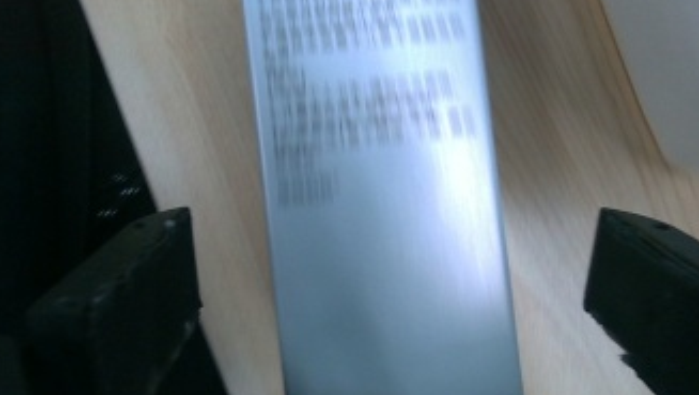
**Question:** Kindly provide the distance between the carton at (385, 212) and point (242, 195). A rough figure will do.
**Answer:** 97mm

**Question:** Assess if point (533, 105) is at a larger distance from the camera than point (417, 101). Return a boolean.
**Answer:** true

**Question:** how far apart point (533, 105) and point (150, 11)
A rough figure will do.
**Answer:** 135mm

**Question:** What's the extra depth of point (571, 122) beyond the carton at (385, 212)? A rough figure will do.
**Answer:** 88mm

